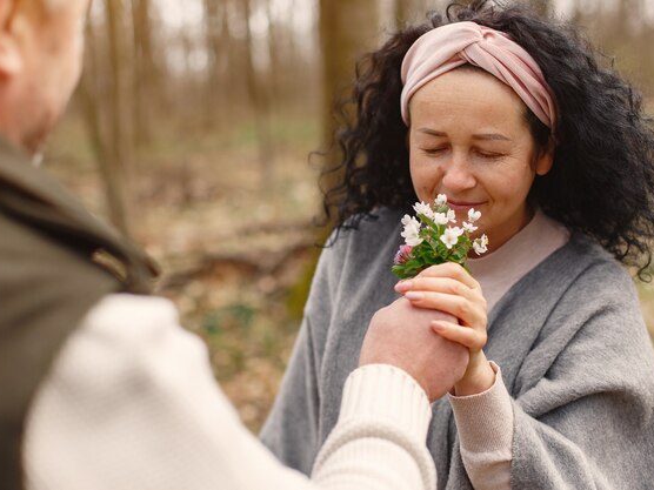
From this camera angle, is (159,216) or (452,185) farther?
(159,216)

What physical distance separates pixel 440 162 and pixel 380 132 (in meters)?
0.47

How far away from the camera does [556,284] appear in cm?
201

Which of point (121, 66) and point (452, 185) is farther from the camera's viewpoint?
point (121, 66)

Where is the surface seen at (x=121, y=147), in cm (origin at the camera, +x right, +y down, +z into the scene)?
(-225, -107, 783)

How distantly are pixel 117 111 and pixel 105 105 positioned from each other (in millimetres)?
7011

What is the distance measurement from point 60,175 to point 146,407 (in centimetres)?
1893

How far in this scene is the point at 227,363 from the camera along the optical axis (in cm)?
565

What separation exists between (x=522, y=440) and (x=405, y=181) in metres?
1.06

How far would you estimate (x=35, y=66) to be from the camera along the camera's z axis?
3.35 feet

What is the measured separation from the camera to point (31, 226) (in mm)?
950

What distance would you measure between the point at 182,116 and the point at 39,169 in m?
27.7

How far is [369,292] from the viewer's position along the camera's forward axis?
89.2 inches

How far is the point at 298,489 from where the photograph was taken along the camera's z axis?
1014 mm

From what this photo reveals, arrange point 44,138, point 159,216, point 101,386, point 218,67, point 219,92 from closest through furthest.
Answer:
1. point 101,386
2. point 44,138
3. point 159,216
4. point 218,67
5. point 219,92

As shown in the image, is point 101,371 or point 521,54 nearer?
point 101,371

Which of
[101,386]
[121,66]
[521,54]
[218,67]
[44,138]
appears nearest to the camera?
[101,386]

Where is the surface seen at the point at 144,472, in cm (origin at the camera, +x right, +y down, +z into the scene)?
(-24, 29, 92)

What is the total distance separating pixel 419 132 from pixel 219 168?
16.6 meters

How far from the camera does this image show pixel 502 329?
2000mm

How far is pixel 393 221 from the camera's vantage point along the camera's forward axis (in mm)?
2432

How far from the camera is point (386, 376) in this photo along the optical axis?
135cm

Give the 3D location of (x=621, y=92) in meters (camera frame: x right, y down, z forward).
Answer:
(0.88, -0.46, 2.13)
